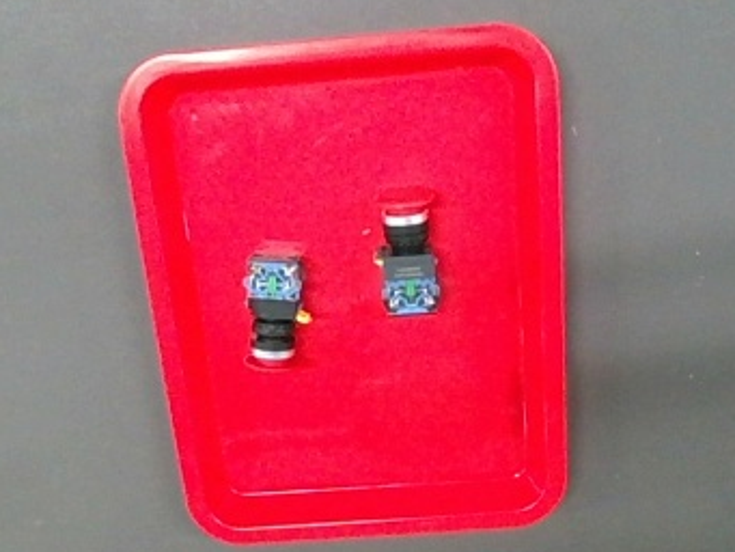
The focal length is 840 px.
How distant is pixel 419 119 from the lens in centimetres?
53.3

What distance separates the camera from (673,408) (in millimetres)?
575

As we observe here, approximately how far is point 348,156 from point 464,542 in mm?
294

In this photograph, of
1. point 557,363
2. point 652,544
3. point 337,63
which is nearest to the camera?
point 337,63

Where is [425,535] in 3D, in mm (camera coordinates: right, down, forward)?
(43, 193, 608)

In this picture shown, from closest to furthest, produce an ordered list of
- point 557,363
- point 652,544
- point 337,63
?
1. point 337,63
2. point 557,363
3. point 652,544

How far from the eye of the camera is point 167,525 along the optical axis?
24.21 inches

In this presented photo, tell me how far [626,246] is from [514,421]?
0.14 m

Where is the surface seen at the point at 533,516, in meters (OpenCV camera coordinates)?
(0.117, 0.170, 0.578)

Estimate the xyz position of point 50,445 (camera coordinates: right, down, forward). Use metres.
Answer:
(-0.230, 0.123, 0.603)

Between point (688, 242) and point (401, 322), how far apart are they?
0.644ft

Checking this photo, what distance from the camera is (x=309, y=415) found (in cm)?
58.8

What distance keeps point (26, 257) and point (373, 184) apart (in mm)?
240

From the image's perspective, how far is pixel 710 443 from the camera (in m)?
0.58

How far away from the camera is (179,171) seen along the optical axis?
21.60 inches

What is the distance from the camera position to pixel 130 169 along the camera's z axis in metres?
0.53

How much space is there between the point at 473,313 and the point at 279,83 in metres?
0.20

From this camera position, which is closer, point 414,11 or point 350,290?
point 414,11

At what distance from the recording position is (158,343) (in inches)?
22.04

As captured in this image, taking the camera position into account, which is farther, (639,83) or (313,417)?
(313,417)

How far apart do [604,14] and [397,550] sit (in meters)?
0.40

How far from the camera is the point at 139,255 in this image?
0.57 m

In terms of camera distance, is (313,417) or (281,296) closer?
(281,296)
